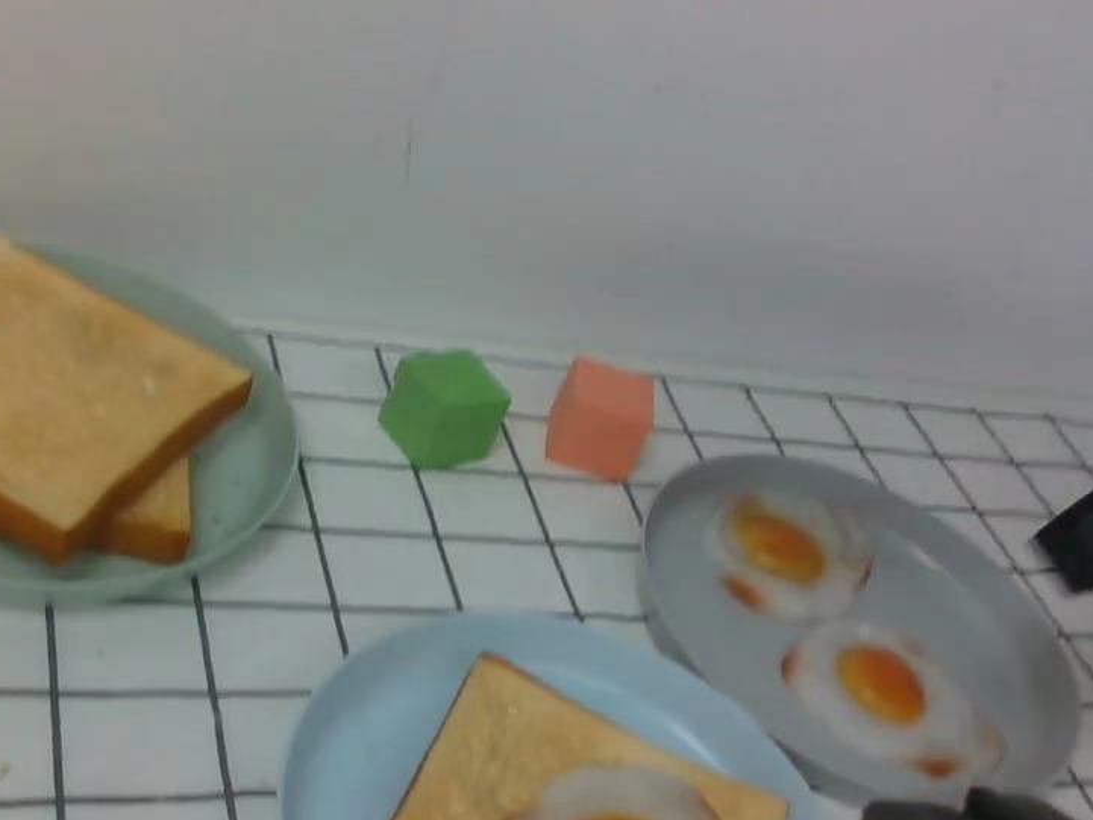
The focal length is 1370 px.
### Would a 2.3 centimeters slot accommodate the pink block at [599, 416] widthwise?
No

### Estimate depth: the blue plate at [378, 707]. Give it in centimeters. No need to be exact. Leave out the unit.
46

